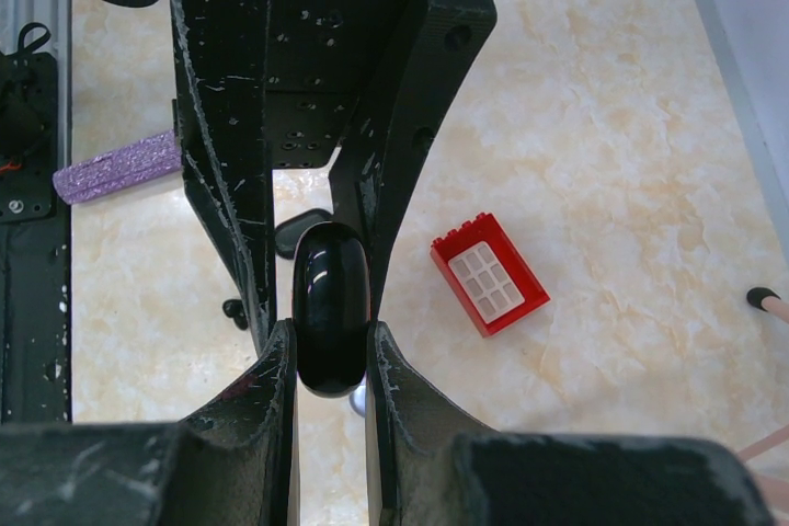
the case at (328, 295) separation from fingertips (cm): 2.1
